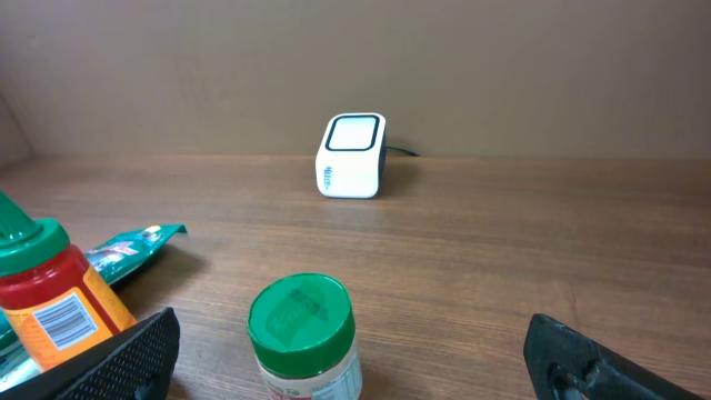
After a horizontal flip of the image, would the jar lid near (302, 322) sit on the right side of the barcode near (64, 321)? no
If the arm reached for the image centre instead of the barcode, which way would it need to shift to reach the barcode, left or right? left
